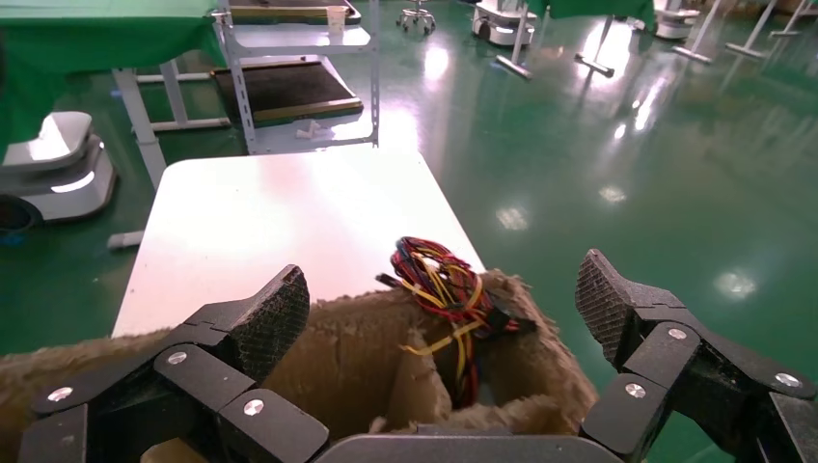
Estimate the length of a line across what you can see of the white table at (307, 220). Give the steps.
True size ~ 57.5 cm
Opposite edges: (137, 251), (444, 196)
Size in the image = sqrt((444 - 137)**2 + (251 - 196)**2) = 312 px
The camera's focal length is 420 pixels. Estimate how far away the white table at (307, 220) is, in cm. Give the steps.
Distance = focal length * true size / size in the image = 420 * 57.5 / 312 = 77.4 cm
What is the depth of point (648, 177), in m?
2.298
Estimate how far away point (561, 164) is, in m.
2.375
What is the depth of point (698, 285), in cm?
169.3
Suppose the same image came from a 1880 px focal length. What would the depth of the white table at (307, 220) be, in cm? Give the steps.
Distance = focal length * true size / size in the image = 1880 * 57.5 / 312 = 346.5 cm
